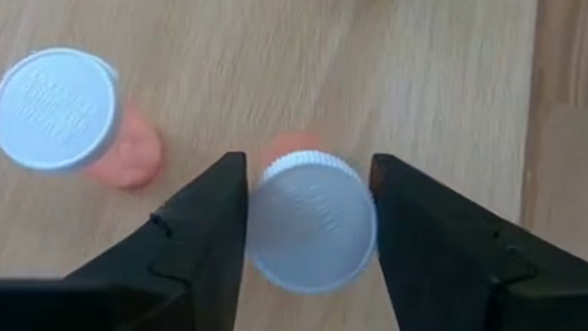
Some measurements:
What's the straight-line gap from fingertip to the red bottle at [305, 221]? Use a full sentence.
The Euclidean distance from the gripper fingertips to the red bottle at [305, 221] is 13 millimetres.

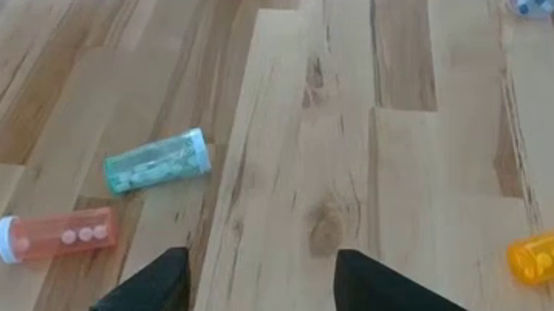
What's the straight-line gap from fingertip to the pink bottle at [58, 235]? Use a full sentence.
The Euclidean distance from the gripper fingertips to the pink bottle at [58, 235] is 203 millimetres.

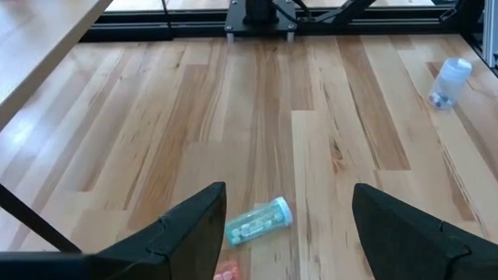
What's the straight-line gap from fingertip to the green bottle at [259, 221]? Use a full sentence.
The Euclidean distance from the gripper fingertips to the green bottle at [259, 221] is 174 millimetres.

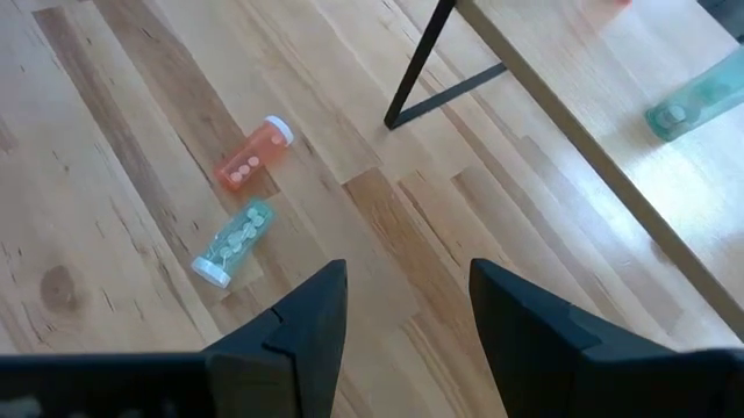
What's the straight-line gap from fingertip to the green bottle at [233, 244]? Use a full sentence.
The Euclidean distance from the gripper fingertips to the green bottle at [233, 244] is 185 millimetres.

